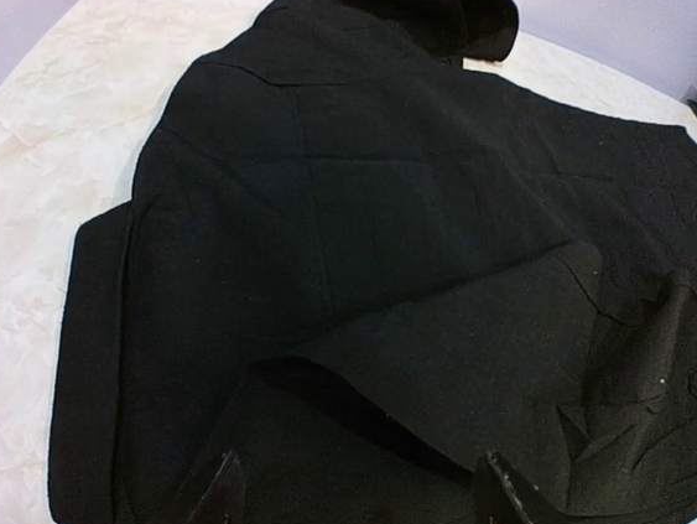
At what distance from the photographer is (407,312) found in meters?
0.182

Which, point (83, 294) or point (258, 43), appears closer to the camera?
point (83, 294)

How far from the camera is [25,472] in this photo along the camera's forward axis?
0.136 m

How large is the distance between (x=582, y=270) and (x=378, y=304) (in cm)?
13.0

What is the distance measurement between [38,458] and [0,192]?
0.166m

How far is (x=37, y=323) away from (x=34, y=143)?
5.37 inches

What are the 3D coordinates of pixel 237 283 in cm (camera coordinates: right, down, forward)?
(-5.3, 1.0, 19.6)

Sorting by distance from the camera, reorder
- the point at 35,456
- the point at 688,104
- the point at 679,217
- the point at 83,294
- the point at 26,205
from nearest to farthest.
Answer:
1. the point at 35,456
2. the point at 83,294
3. the point at 26,205
4. the point at 679,217
5. the point at 688,104

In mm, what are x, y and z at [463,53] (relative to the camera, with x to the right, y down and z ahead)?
(106, -193, 349)

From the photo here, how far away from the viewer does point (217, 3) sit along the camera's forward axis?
0.342 metres

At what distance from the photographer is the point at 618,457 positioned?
160mm

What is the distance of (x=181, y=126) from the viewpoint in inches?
9.25

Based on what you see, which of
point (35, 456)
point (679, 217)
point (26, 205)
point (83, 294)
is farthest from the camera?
point (679, 217)

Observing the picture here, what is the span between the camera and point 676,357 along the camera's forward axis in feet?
0.736

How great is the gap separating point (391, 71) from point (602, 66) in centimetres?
34.6

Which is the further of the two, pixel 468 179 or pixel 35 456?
pixel 468 179

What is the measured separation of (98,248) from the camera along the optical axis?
18.9 centimetres

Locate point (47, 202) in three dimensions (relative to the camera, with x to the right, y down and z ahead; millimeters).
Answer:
(-179, -35, 206)

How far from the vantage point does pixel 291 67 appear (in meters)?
0.288

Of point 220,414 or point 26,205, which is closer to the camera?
point 220,414

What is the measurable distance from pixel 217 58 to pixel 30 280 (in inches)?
7.73

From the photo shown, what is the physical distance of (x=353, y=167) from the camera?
0.247 m

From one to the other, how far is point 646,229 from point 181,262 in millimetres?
343
